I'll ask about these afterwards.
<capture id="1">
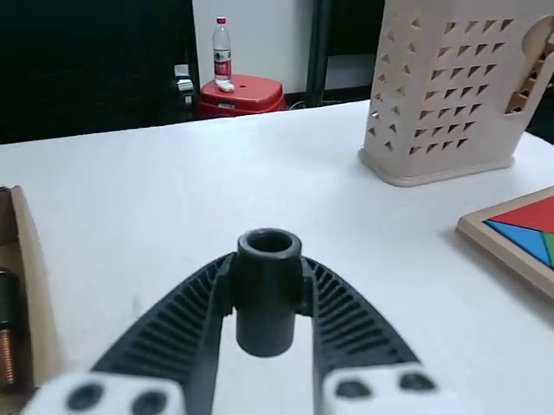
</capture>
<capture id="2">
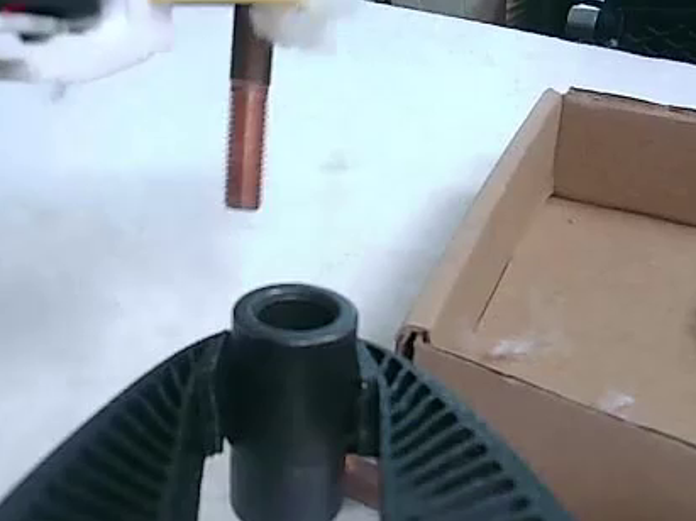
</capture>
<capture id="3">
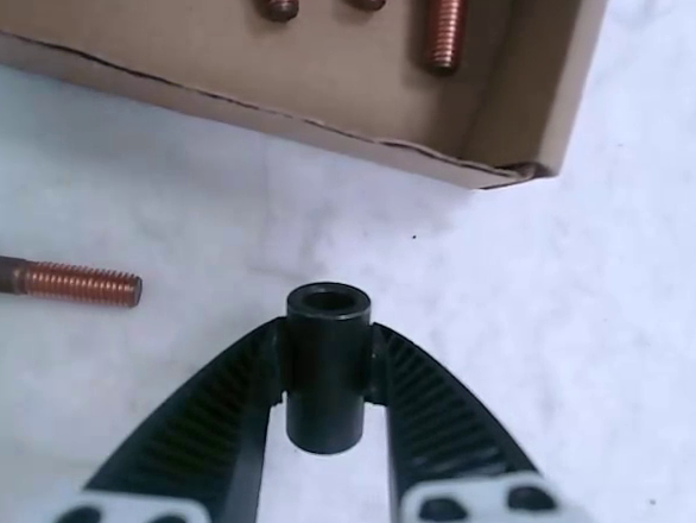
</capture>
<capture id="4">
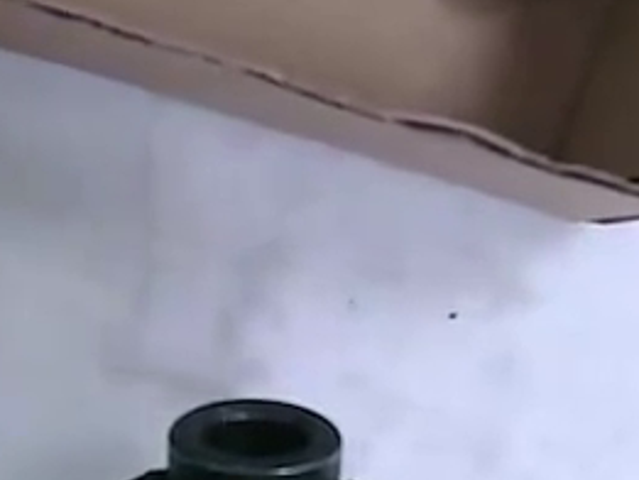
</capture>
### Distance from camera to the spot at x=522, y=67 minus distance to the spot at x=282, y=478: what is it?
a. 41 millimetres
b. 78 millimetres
a

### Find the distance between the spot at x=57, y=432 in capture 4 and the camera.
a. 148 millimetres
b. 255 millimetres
a

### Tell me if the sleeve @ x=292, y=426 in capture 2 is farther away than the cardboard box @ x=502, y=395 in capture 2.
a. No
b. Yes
a

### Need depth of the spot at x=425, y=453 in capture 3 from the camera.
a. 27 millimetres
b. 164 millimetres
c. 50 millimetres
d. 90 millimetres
d

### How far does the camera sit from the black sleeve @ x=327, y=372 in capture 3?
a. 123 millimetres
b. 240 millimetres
a

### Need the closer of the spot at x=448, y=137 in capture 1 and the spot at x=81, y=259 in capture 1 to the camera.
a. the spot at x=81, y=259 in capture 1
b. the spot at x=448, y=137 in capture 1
a

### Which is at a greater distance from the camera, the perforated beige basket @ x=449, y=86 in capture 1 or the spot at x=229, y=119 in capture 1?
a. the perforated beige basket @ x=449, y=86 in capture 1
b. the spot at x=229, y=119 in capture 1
b

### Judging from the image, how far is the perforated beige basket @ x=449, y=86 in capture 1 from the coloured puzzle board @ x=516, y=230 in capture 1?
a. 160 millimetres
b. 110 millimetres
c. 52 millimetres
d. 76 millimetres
b

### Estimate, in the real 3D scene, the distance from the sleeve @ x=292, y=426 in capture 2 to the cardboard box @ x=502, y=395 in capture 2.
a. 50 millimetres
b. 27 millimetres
a

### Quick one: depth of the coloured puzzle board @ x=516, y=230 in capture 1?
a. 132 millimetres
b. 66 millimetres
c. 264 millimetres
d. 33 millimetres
c

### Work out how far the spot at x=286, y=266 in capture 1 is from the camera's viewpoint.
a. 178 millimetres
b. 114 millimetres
b

